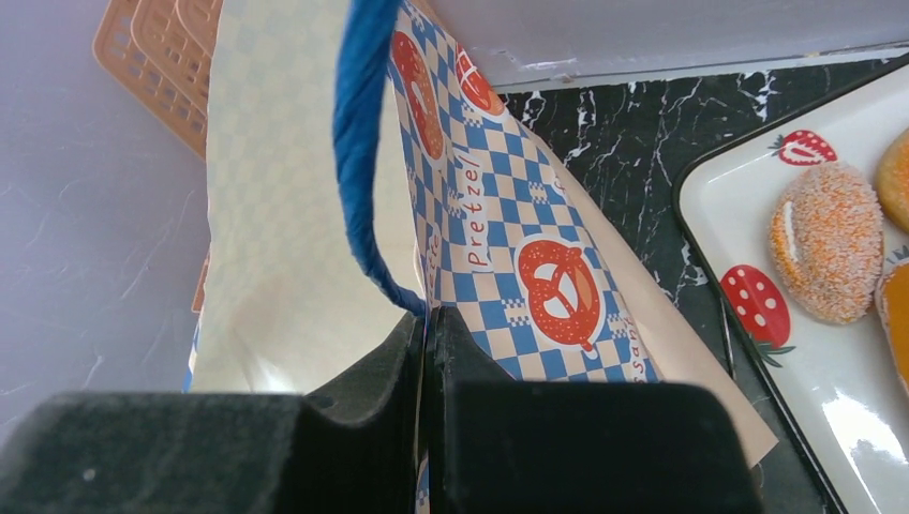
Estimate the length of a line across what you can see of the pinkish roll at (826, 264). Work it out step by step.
Actual size: about 11.3 cm
Endpoints: (826, 162), (826, 321)
Size in the image = 321 - 162 = 159 px
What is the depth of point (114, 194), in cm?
54.7
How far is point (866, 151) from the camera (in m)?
0.35
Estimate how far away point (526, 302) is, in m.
0.19
